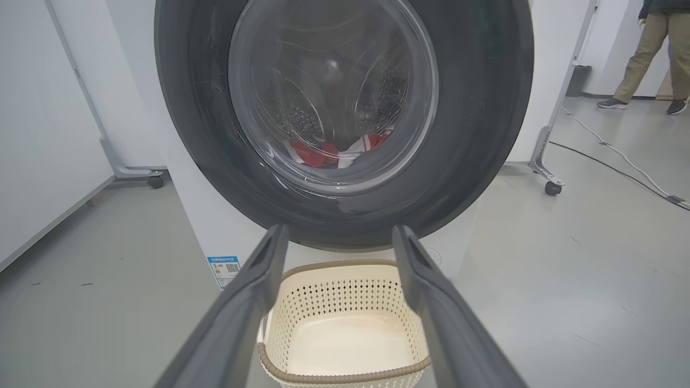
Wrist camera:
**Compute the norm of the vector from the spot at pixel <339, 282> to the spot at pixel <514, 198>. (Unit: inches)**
32.9in.

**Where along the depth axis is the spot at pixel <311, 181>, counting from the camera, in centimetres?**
47.1cm.

